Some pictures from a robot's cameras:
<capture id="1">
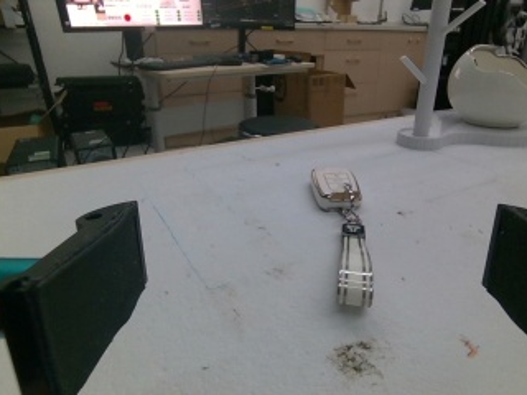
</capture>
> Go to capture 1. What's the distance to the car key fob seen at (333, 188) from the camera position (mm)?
301
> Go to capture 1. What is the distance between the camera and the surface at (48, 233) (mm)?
269
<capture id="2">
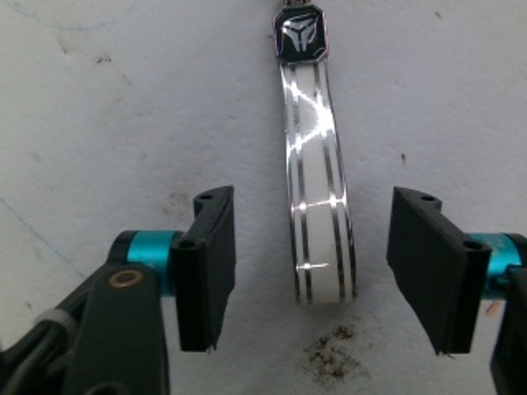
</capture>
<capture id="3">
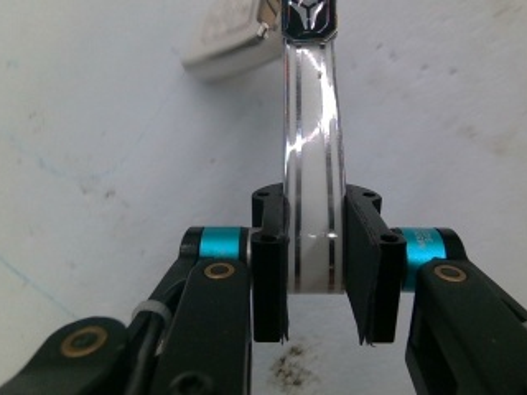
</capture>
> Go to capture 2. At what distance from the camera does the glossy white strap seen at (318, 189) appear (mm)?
99
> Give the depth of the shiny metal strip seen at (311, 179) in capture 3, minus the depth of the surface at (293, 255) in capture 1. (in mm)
-149
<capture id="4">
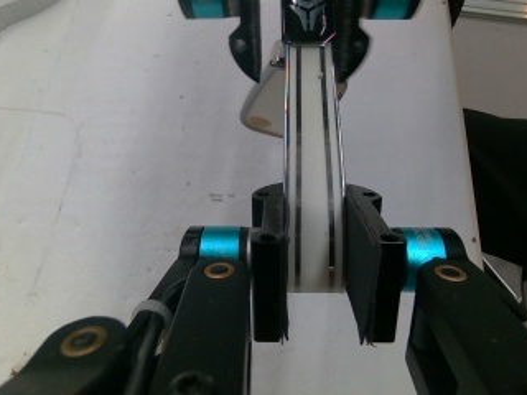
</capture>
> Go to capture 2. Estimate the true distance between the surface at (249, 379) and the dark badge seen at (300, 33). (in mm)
113
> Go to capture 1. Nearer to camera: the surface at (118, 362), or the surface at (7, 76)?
surface at (118, 362)
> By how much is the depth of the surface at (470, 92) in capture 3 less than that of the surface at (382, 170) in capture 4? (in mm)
61
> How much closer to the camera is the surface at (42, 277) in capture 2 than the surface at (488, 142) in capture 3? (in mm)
42
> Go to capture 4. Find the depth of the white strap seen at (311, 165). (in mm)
93
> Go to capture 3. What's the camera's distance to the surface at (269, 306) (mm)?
74
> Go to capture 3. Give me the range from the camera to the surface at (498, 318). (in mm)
55
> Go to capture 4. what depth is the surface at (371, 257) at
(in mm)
70
